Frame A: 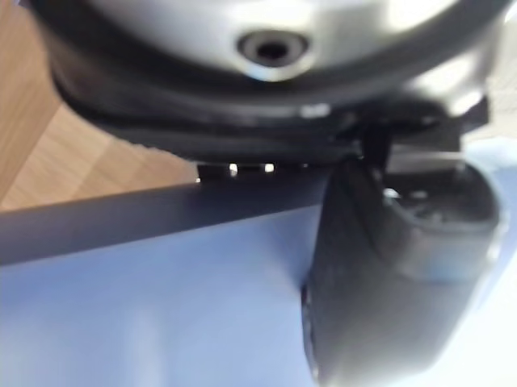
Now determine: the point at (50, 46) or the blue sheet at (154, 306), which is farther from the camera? blue sheet at (154, 306)
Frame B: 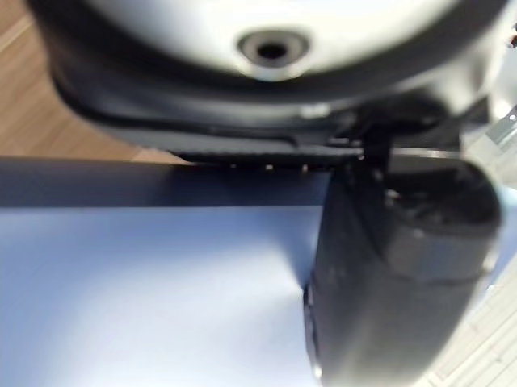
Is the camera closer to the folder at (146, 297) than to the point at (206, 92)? Nope
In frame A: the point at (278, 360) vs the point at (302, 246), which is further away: point at (278, 360)
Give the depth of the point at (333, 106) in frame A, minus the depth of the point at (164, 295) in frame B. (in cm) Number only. -2.6
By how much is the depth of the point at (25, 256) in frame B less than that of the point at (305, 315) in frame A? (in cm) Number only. 2.1
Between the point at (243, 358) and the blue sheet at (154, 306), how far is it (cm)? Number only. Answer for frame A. 4.3
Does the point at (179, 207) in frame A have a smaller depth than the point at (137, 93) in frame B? Nope
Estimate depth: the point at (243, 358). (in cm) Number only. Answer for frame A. 9.2
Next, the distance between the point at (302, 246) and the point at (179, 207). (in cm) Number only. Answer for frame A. 4.0
